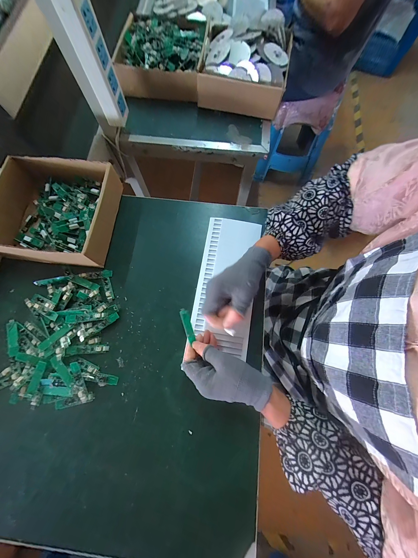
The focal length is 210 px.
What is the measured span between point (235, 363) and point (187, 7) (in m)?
0.976

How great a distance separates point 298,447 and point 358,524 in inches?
3.95

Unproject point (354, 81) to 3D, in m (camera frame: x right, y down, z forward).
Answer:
(1.071, -1.455, 1.546)

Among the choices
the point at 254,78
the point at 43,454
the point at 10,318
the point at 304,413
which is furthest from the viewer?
the point at 254,78

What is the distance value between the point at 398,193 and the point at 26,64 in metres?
1.033

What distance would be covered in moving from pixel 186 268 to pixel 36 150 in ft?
1.875

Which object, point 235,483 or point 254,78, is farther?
point 254,78

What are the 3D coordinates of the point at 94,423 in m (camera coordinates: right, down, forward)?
(-0.190, 0.239, 0.346)

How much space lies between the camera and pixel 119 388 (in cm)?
36.0

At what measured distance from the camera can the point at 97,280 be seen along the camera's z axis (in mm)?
409

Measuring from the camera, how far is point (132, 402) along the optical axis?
1.163 feet

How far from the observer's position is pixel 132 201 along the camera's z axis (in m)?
0.454

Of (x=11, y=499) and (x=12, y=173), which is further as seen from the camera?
(x=12, y=173)

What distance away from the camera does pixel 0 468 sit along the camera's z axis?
0.331m

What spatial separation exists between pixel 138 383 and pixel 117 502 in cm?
16.8

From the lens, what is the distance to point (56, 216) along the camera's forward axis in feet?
1.380

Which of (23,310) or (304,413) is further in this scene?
(23,310)

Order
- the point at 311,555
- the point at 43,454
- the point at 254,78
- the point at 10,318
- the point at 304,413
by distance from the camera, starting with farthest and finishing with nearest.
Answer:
the point at 311,555 > the point at 254,78 > the point at 10,318 > the point at 43,454 > the point at 304,413

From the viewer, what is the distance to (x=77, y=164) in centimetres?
41.3

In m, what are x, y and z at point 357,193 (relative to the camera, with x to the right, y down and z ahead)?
(0.220, -0.127, 0.311)

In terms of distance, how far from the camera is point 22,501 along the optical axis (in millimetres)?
321

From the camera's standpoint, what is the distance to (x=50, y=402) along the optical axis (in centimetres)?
35.3

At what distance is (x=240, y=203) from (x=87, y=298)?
51.4 centimetres
